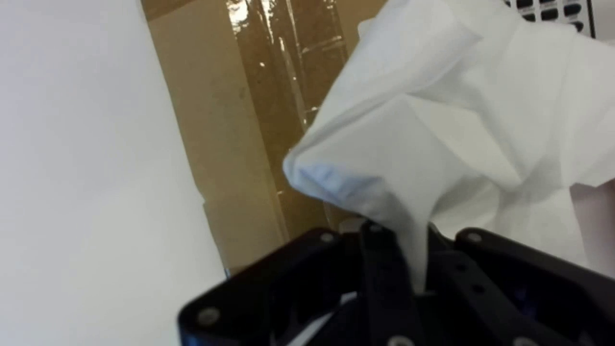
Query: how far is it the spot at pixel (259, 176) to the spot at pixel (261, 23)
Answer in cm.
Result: 6.7
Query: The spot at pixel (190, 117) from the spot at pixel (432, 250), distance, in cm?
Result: 11.7
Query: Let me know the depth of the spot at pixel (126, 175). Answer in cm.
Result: 24.9
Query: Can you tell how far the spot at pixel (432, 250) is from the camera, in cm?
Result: 10.8
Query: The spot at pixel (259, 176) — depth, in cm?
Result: 15.9
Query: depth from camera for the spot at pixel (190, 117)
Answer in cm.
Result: 16.1
